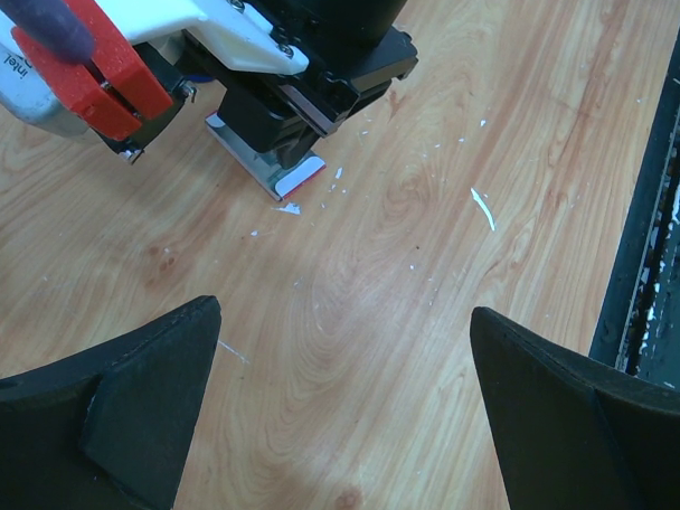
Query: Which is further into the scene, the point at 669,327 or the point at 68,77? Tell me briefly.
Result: Probably the point at 669,327.
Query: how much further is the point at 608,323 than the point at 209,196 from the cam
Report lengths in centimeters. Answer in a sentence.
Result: The point at 608,323 sits 4.6 centimetres further back.
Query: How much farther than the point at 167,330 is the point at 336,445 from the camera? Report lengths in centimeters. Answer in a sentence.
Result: The point at 336,445 is 13.4 centimetres farther back.
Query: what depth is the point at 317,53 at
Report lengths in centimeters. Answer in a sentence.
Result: I'd say 13.5 centimetres.
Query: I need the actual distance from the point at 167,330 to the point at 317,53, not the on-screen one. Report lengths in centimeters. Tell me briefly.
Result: ~9.3 centimetres
